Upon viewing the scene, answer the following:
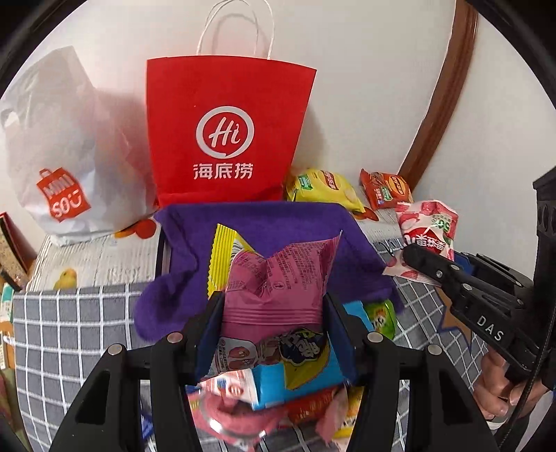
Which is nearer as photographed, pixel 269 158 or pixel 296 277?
pixel 296 277

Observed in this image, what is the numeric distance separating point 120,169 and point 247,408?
1.125ft

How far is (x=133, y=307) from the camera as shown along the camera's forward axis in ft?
0.729

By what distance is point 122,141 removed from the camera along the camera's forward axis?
0.811 feet

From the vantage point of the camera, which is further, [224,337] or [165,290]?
[165,290]

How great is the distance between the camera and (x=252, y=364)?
9.1 centimetres

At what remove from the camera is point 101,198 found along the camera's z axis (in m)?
0.234

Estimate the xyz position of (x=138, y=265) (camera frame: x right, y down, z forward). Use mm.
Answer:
(-202, 36, 273)

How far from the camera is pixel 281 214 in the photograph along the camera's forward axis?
378mm

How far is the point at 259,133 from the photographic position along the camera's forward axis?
0.286m

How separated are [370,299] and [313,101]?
388mm

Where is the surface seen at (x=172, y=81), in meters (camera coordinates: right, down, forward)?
(-0.128, -0.200, 0.188)

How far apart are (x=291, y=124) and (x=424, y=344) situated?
1.350ft

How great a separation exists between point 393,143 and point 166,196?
593 mm

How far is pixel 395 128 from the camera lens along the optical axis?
1.512ft

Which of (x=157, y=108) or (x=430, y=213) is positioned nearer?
(x=430, y=213)

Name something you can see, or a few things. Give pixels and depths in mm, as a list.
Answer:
- pink snack packet (278, 277): 103 mm

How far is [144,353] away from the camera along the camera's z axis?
0.207ft
